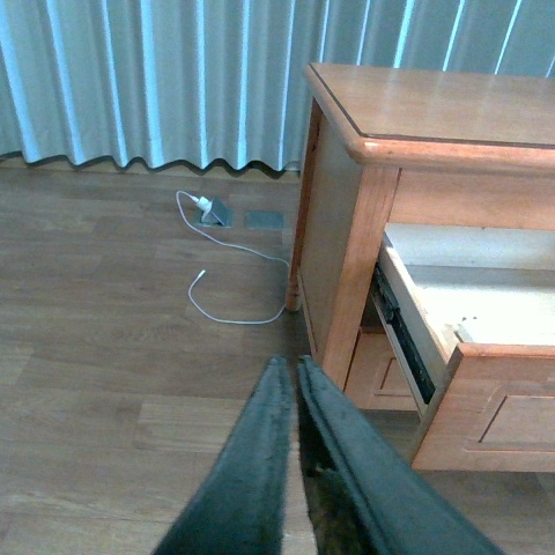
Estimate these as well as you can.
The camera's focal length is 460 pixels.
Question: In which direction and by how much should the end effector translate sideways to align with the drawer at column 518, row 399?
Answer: Right: 20.3 cm.

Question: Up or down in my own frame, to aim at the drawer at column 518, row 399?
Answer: Down.

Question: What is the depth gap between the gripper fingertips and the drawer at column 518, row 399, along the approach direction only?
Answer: 18.0 cm.

